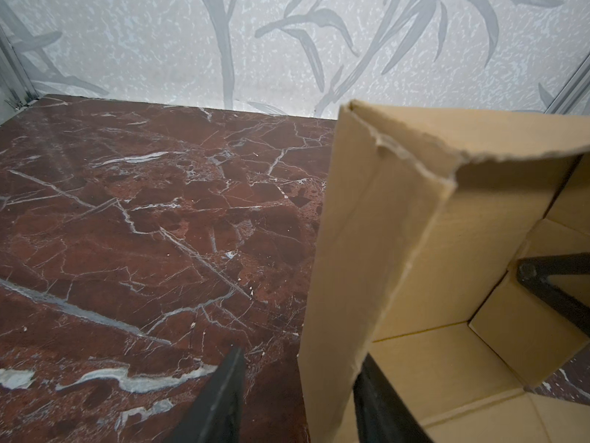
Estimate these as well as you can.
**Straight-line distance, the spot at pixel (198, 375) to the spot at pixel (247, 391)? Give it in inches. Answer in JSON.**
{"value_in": 1.6}

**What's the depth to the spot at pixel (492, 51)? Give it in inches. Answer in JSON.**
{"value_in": 21.1}

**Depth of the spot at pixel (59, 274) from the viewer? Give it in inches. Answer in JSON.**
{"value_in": 9.6}

